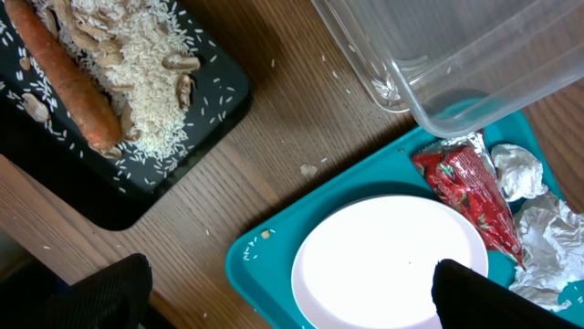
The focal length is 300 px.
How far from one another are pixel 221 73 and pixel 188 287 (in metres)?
0.236

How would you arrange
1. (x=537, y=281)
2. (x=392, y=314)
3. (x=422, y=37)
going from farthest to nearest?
(x=392, y=314) → (x=537, y=281) → (x=422, y=37)

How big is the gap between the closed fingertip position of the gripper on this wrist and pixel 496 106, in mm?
134

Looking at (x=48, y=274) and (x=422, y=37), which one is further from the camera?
(x=48, y=274)

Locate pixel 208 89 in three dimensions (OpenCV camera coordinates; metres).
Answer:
(-0.070, -0.063, 0.245)

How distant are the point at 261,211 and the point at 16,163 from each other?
0.678 feet

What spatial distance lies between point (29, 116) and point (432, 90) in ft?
1.129

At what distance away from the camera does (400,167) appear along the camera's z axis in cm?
26.4

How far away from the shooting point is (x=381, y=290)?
1.022 ft

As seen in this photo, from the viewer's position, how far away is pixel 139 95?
0.784 feet

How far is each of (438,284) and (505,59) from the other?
0.219 m

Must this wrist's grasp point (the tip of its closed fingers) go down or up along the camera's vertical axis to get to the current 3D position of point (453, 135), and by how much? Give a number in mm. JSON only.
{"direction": "up", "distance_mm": 49}

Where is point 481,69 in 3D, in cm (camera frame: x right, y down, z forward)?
(14.9, -7.5, 23.3)

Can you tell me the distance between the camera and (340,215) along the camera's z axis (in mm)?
272

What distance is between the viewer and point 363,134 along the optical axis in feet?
0.849

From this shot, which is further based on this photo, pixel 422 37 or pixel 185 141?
pixel 185 141

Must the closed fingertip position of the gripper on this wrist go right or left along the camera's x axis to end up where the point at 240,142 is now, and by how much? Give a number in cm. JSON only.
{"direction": "left", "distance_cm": 4.6}

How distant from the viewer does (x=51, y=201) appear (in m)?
0.293

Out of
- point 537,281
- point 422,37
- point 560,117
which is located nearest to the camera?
point 422,37

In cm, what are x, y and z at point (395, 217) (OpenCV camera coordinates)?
(9.6, 4.9, 27.7)

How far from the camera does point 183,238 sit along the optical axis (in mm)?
305

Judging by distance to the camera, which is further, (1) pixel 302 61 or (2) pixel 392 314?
(2) pixel 392 314

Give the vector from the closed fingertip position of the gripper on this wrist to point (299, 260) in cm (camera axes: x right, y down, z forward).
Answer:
(0.7, 6.0, 19.4)

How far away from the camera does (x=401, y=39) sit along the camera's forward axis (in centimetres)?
22.7

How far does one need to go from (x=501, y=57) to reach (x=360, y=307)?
10.68 inches

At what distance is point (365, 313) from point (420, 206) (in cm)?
14.4

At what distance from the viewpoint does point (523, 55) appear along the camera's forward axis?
0.230 meters
